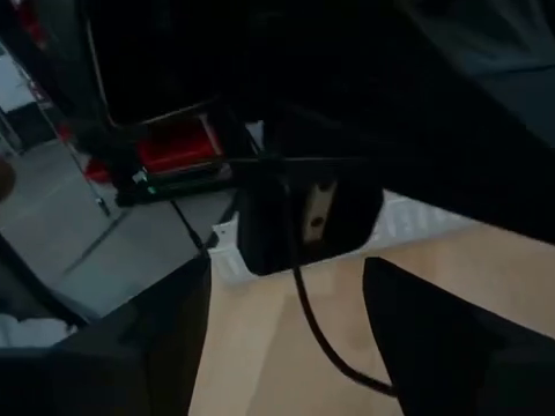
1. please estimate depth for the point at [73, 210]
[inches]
I'd say 90.5 inches.
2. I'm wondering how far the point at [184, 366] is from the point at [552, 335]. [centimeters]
Around 26.2 centimeters.
